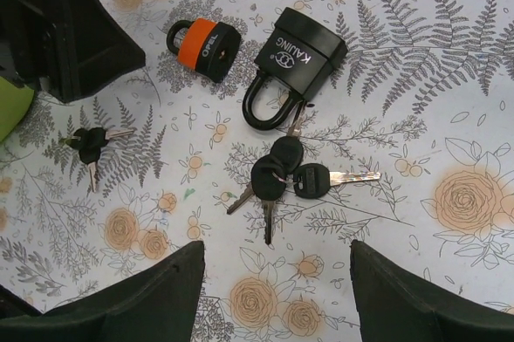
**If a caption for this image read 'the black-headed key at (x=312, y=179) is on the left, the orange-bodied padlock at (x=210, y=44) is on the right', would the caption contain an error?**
yes

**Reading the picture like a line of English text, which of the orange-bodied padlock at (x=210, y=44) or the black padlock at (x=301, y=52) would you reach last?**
the black padlock

